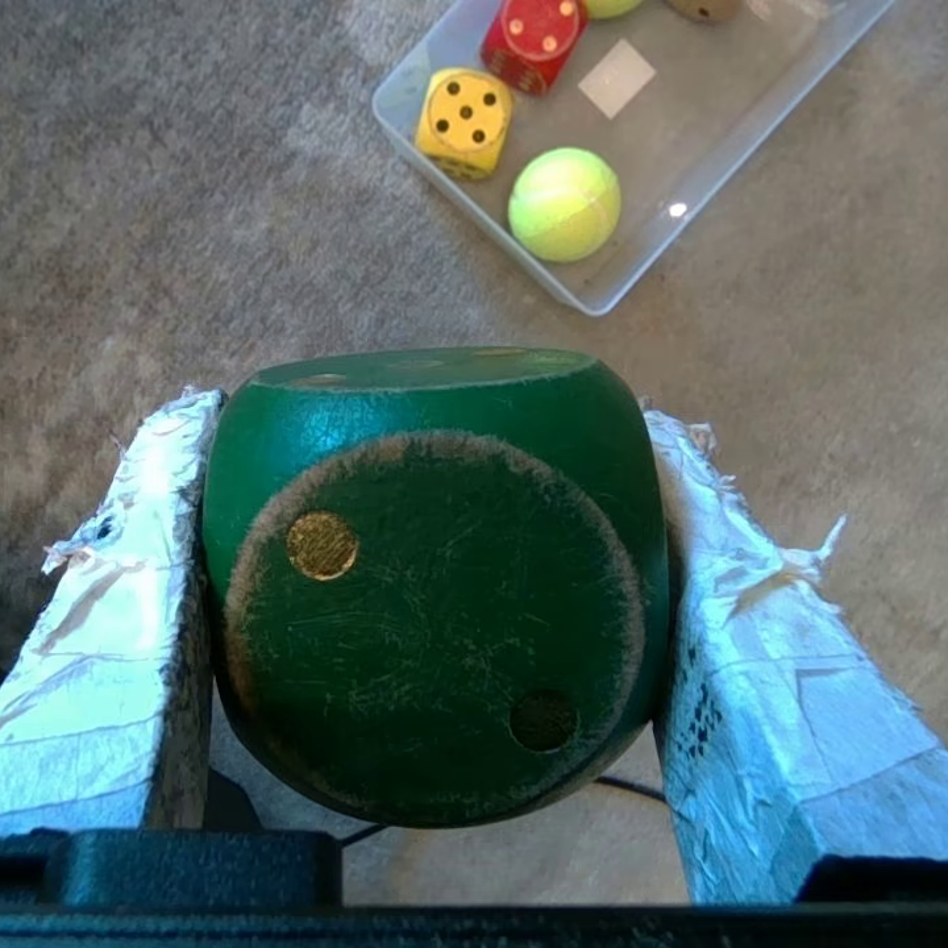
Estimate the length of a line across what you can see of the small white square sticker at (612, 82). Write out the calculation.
Actual size ≈ 4.1 cm
Edge pixels: (593, 102), (640, 55)
Size in the image = √((640 − 593)² + (102 − 55)²) = 66 px
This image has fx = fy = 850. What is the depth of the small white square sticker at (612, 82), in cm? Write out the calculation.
Distance from the camera = focal length × actual size / size in the image = 850 × 4.1 / 66 = 52.8 cm
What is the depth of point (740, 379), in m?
0.55
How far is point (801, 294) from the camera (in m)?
0.54
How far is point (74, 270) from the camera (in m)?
0.55
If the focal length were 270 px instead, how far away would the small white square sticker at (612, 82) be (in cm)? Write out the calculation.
Distance from the camera = focal length × actual size / size in the image = 270 × 4.1 / 66 = 16.8 cm
